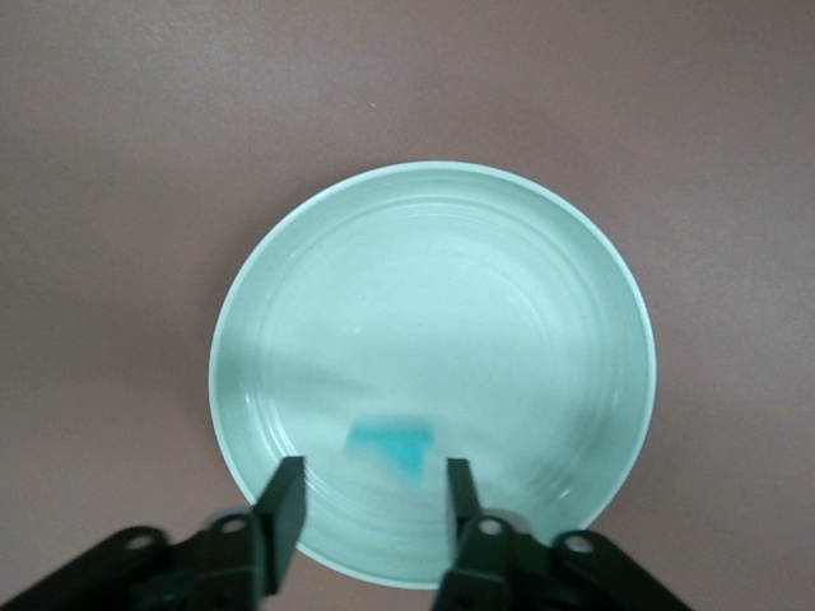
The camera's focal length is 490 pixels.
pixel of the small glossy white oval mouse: not found
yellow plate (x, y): no yellow plate visible
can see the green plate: yes
